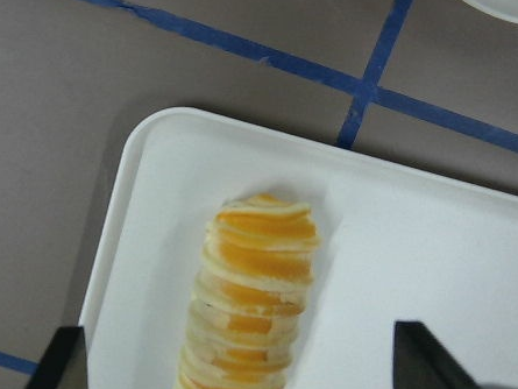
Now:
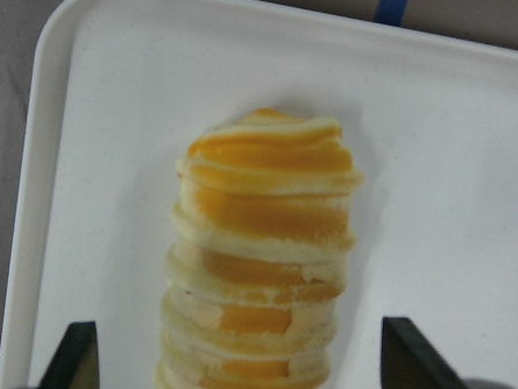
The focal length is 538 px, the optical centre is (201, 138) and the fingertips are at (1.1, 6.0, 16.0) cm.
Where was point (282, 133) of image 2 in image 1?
[275, 213]
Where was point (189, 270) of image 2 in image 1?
[210, 291]
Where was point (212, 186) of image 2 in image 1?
[230, 242]
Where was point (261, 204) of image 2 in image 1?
[259, 255]
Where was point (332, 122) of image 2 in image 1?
[305, 206]
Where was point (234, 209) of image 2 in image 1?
[243, 257]
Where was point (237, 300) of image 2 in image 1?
[240, 312]
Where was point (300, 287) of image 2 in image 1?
[278, 306]
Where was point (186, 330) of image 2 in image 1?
[205, 328]
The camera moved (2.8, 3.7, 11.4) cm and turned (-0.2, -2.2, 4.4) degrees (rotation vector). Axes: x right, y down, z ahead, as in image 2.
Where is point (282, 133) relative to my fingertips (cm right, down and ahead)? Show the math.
In image 1: (275, 213)
Lens distortion: small
Corrected for the turn = (275, 213) rotated by (0.2, 2.2, -4.4) degrees = (302, 205)
Disparity in y = 205 - 133 = 72 px
Pixels from centre = 205 - 138 = 67 px
Depth = (focal length * move down - pixels from centre * move ahead) / disparity = (538 * 3.7 - 67 * 11.4) / 72 = (1990.6 - 763.8) / 72 = 1226.8 / 72 = 17.0 cm
Right of the camera = (x - centre x) * depth / focal length = (282 - 201) * 17.0 / 538 = 2.6 cm
Down from the camera = (y - centre y) * depth / focal length = (133 - 138) * 17.0 / 538 = -0.2 cm
Offset = (right, down, depth) - fingertips = (2.6, -0.2, 17.0) - (1.1, 6.0, 16.0) = (1.5, -6.2, 1.0) cm
If I closed now, would that point be between the fingertips? no
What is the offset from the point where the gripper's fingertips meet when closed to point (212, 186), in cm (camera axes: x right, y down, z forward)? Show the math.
In image 1: (230, 242)
Lens distortion: small
Corrected for the turn = (230, 242) rotated by (0.2, 2.2, -4.4) degrees = (259, 237)
Disparity in y = 237 - 186 = 51 px
Pixels from centre = 237 - 138 = 99 px
Depth = (focal length * move down - pixels from centre * move ahead) / disparity = (538 * 3.7 - 99 * 11.4) / 51 = (1990.6 - 1128.6) / 51 = 862 / 51 = 16.9 cm
Right of the camera = (x - centre x) * depth / focal length = (212 - 201) * 16.9 / 538 = 0.3 cm
Down from the camera = (y - centre y) * depth / focal length = (186 - 138) * 16.9 / 538 = 1.5 cm
Offset = (right, down, depth) - fingertips = (0.3, 1.5, 16.9) - (1.1, 6.0, 16.0) = (-0.8, -4.5, 0.9) cm
If I closed now, would that point be between the fingertips? no
